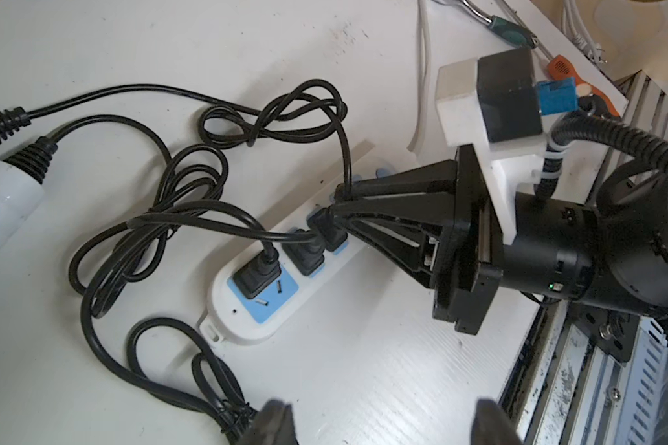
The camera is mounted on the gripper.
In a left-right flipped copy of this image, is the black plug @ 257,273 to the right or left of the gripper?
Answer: Right.
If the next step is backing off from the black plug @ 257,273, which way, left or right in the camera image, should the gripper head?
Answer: Right.
